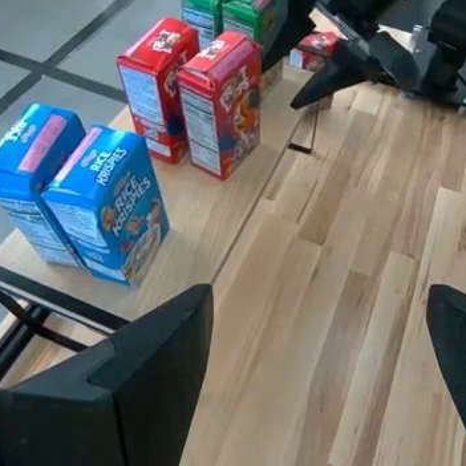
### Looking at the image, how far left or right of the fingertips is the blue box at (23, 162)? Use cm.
It comes to 19.2 centimetres to the left.

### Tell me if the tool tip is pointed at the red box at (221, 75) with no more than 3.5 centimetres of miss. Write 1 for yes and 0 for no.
0

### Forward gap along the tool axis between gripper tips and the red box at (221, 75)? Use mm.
About 286 millimetres along the axis.

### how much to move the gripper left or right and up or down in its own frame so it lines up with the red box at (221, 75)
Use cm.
It's 6.6 centimetres to the left and 5.5 centimetres up.

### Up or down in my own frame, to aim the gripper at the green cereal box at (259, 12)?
It's up in the gripper's frame.

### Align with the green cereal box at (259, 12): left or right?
The green cereal box at (259, 12)? left.

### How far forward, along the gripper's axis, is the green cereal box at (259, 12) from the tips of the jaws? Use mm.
Still 374 millimetres.

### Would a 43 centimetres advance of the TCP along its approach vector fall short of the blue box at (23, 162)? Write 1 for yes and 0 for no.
0

